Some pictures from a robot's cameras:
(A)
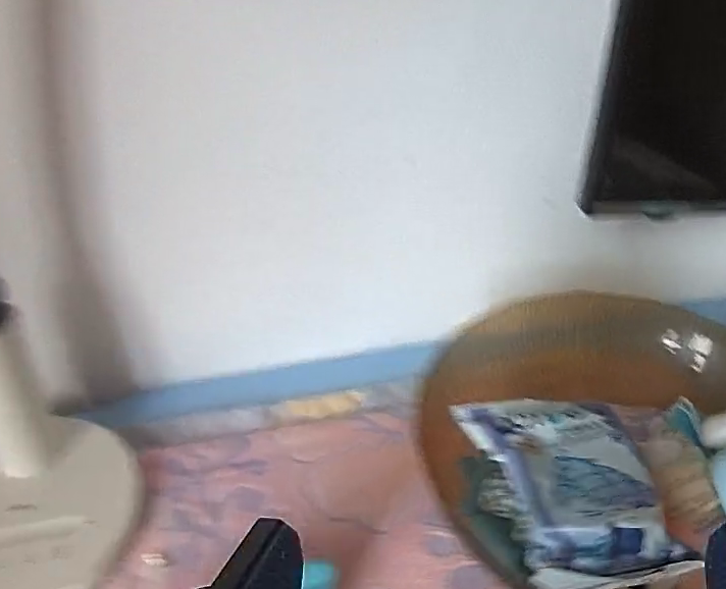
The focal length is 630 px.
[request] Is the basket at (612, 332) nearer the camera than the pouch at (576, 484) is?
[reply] no
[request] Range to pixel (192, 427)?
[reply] 423 mm
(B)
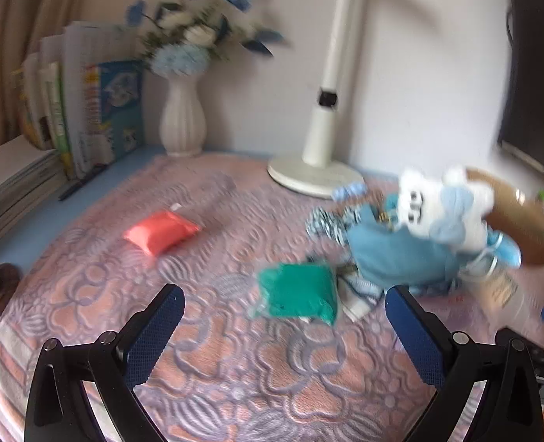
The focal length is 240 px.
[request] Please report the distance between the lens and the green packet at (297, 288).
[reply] 153 mm
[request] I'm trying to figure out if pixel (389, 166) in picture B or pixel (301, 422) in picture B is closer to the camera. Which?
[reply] pixel (301, 422) in picture B
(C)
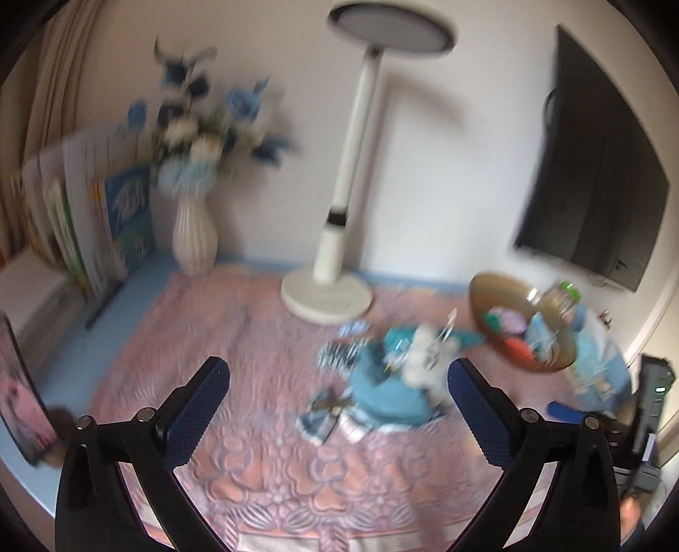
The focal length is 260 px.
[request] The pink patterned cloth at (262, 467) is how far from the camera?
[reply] 201 mm
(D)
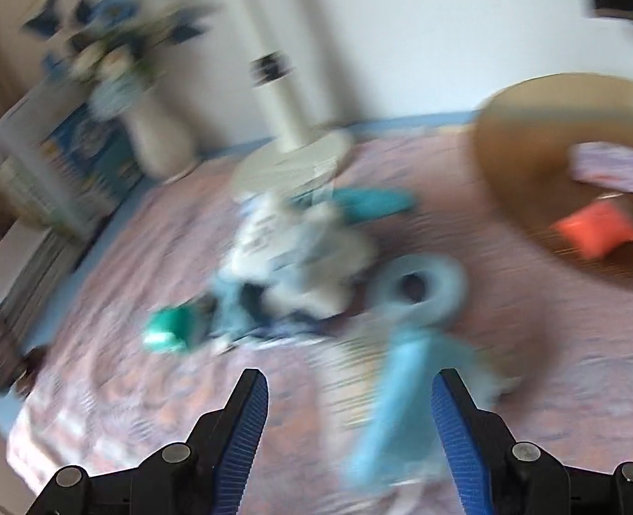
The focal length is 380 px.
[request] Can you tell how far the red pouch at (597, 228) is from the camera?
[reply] 237 mm
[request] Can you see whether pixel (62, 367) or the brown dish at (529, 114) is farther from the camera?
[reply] pixel (62, 367)
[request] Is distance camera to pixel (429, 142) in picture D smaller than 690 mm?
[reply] yes
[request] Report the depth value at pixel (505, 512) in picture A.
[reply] 267 mm
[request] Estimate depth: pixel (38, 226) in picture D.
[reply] 607 mm
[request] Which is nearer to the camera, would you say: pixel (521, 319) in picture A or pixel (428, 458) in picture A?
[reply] pixel (428, 458) in picture A
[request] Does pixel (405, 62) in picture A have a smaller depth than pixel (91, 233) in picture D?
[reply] yes
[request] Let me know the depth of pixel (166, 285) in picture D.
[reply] 423 mm
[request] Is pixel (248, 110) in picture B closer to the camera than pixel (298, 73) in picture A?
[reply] no
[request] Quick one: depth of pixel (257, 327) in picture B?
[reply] 162 mm
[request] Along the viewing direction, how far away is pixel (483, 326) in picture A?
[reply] 389 mm
